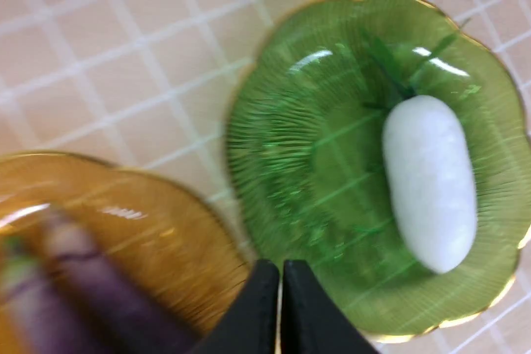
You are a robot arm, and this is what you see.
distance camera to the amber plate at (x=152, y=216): 0.264 meters
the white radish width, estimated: 0.059 meters
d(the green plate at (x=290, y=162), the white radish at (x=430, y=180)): 0.091 meters
